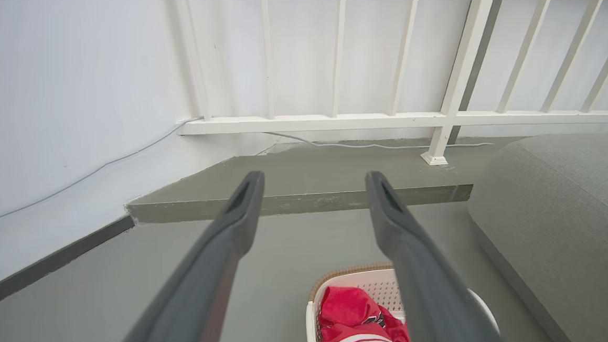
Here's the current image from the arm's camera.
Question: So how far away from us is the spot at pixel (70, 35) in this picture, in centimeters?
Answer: It's roughly 49.5 cm from the lens.

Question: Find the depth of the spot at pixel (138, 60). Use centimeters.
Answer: The spot at pixel (138, 60) sits about 60.9 cm away.

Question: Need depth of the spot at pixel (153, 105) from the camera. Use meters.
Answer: It's about 0.677 m away.

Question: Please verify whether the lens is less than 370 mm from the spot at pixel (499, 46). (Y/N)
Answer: N.

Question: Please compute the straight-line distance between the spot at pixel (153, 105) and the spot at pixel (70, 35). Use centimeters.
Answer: It's about 22.2 cm.

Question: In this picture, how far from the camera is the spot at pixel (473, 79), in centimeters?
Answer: The spot at pixel (473, 79) sits about 98.3 cm away.

